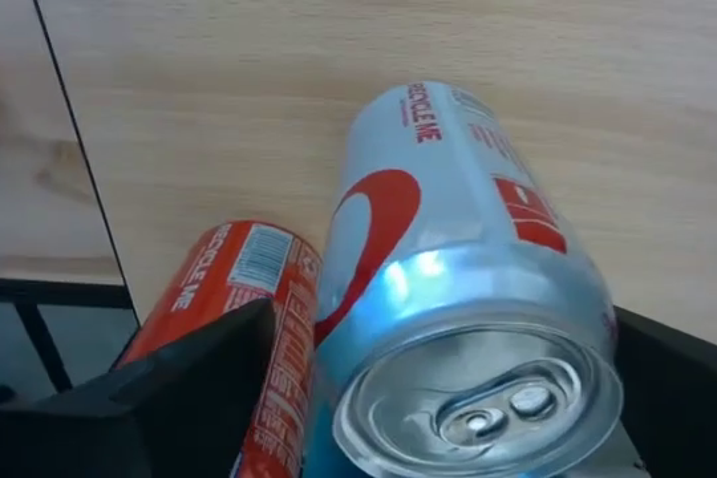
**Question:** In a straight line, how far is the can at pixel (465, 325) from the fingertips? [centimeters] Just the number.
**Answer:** 3.8

